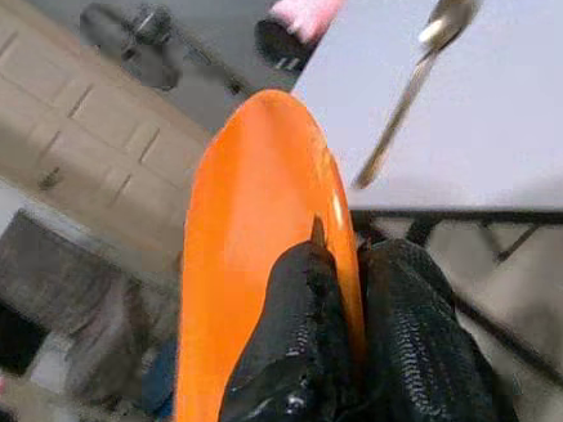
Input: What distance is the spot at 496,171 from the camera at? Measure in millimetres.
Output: It's about 287 millimetres away.
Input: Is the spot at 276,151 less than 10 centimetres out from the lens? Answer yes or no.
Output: No.
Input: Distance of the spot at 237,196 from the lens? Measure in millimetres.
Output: Roughly 207 millimetres from the viewpoint.
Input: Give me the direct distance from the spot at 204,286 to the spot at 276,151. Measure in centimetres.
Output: roughly 8.4 centimetres
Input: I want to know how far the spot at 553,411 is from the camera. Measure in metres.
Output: Around 0.858 metres.
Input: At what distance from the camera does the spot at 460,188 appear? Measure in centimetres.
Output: The spot at 460,188 sits about 30.5 centimetres away.
